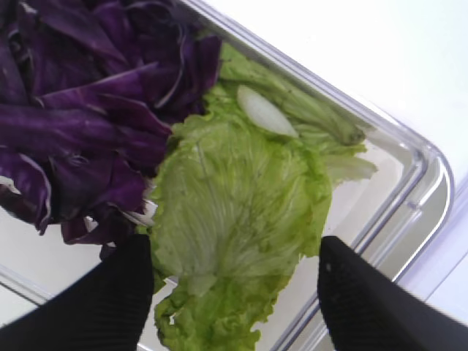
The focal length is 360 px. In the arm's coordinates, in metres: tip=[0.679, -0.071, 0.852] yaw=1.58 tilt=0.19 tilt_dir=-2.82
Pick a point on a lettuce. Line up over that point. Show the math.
Lettuce: pixel (238, 220)
Going straight down, the gripper lands at: (239, 224)
Offset right in the image ≈ -0.001 m
Offset up in the image ≈ 0.002 m
Image right, in the arm's axes = (cos(yaw), sin(yaw)) = (cos(1.58), sin(1.58)) = (-0.009, 1.000)
Image up, in the arm's axes = (-sin(yaw), cos(yaw)) = (-1.000, -0.009)
Move = offset right * image right + offset up * image up = -0.001 * (-0.009, 1.000) + 0.002 * (-1.000, -0.009) = (-0.002, -0.001) m
Goal = tip + move = (0.679, -0.071) + (-0.002, -0.001) = (0.677, -0.072) m
Distance to move = sqrt((-0.002)^2 + (-0.001)^2) = 0.002 m
Lined up already (within 0.02 m)? 0.002 < 0.02, so yes
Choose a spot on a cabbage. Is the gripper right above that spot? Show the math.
Cabbage: pixel (81, 110)
Going straight down, the gripper lands at: (239, 224)
Offset right in the image ≈ -0.066 m
Offset up in the image ≈ 0.049 m
Image right, in the arm's axes = (cos(yaw), sin(yaw)) = (cos(1.58), sin(1.58)) = (-0.009, 1.000)
Image up, in the arm's axes = (-sin(yaw), cos(yaw)) = (-1.000, -0.009)
Move = offset right * image right + offset up * image up = -0.066 * (-0.009, 1.000) + 0.049 * (-1.000, -0.009) = (-0.048, -0.066) m
Goal = tip + move = (0.679, -0.071) + (-0.048, -0.066) = (0.631, -0.137) m
Distance to move = sqrt((-0.048)^2 + (-0.066)^2) = 0.082 m
Lined up (within 0.02 m)? 0.082 >= 0.02, so no
